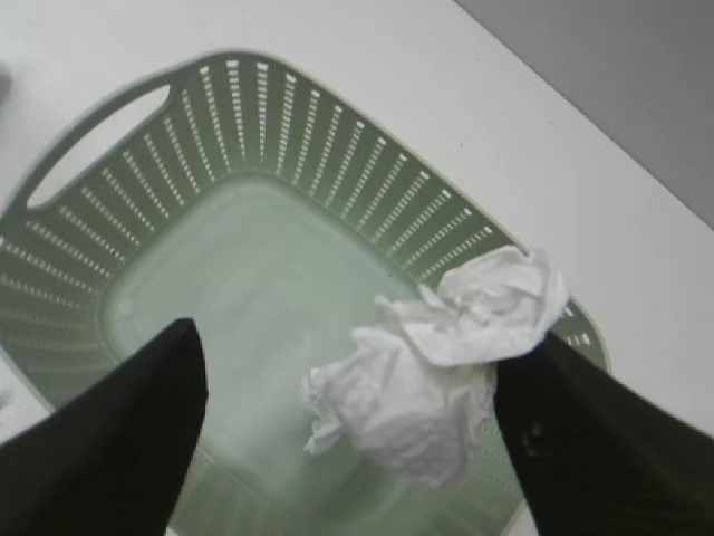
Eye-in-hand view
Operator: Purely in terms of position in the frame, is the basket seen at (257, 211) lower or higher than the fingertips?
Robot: Higher.
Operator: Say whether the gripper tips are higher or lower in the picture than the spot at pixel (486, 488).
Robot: Higher.
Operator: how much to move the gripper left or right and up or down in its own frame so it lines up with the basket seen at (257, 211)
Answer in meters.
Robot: Left: 0.048 m, then down: 0.030 m.
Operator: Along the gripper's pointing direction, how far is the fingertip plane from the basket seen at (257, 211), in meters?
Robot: 0.175 m.
